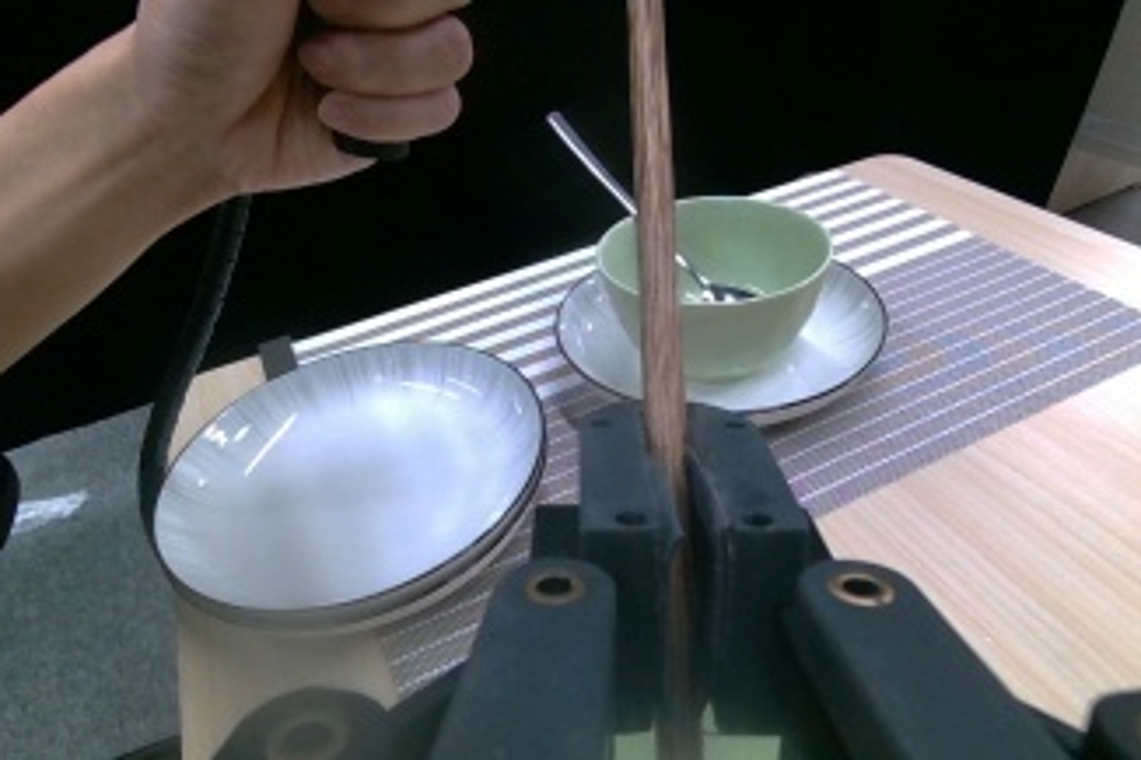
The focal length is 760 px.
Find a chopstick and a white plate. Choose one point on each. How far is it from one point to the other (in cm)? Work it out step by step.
Chopstick: at (663, 439), depth ~ 9.5 cm
White plate: at (351, 488), depth ~ 37.4 cm
Gap across the image ~ 13.1 cm
Depth gap = 37.4 - 9.5 = 27.9 cm
Total distance = sqrt(gap across the image**2 + depth gap**2) = sqrt(13.1**2 + 27.9**2) = 30.8 cm
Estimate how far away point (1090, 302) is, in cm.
44.9
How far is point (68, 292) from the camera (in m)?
0.254
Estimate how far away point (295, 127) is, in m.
0.236
